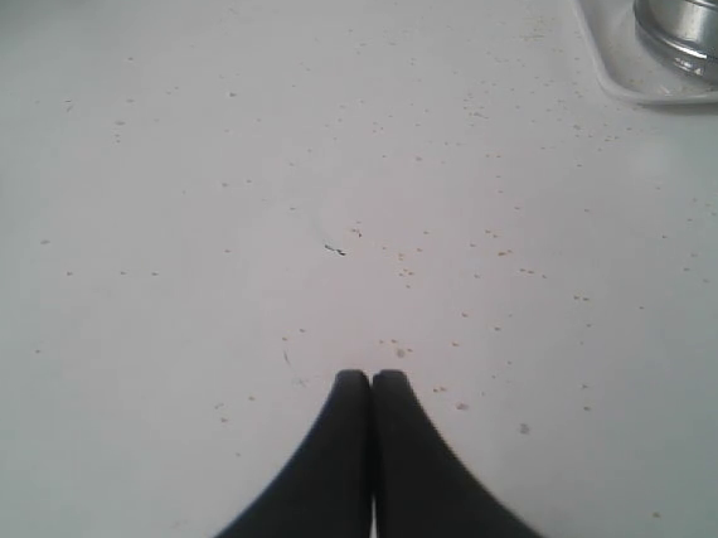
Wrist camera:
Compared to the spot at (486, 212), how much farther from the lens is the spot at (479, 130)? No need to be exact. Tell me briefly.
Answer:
About 5 centimeters further away.
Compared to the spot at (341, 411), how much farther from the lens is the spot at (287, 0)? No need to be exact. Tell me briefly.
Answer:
About 44 centimeters further away.
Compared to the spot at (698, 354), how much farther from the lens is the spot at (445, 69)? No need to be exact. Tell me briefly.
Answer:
About 18 centimeters further away.
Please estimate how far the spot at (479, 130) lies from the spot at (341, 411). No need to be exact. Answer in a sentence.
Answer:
It's about 32 centimeters.
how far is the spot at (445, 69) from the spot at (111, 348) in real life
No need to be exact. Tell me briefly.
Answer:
Estimated: 29 centimeters.
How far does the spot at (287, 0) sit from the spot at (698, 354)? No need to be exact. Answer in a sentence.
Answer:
It comes to 44 centimeters.
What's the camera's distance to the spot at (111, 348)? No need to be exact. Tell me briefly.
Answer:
29 centimeters, roughly.
